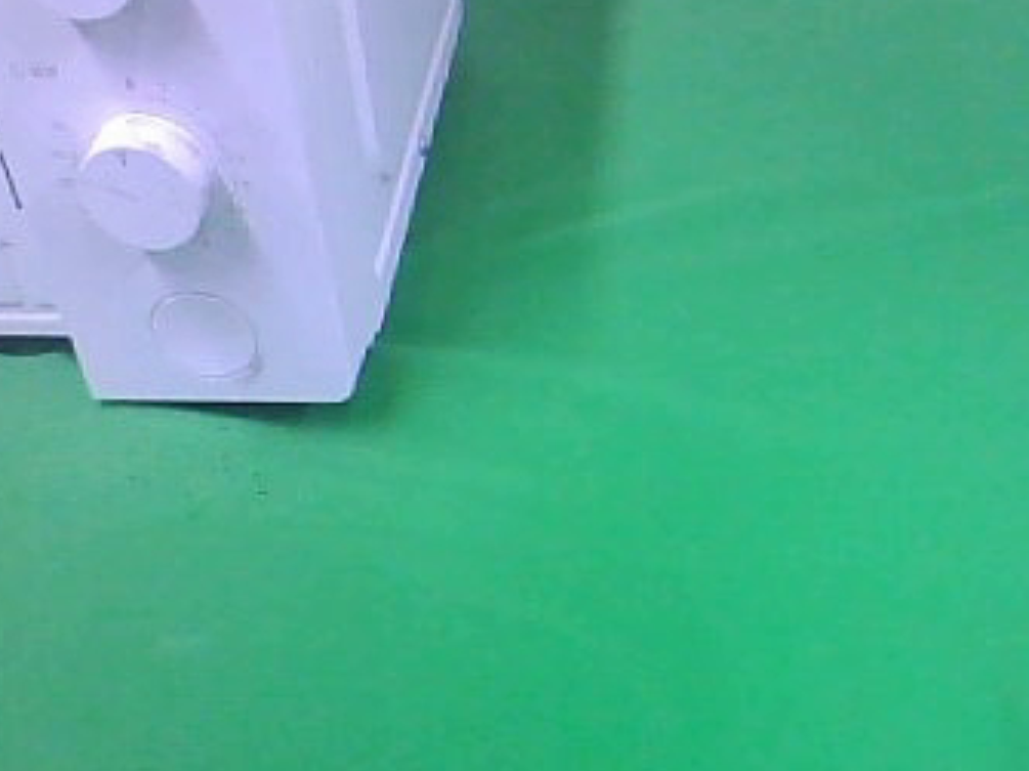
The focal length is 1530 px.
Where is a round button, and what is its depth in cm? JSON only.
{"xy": [201, 333], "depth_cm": 50.6}
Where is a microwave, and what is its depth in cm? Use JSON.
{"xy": [133, 133], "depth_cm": 44.4}
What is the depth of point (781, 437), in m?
0.539
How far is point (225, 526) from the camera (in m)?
0.509
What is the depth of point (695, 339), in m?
0.575
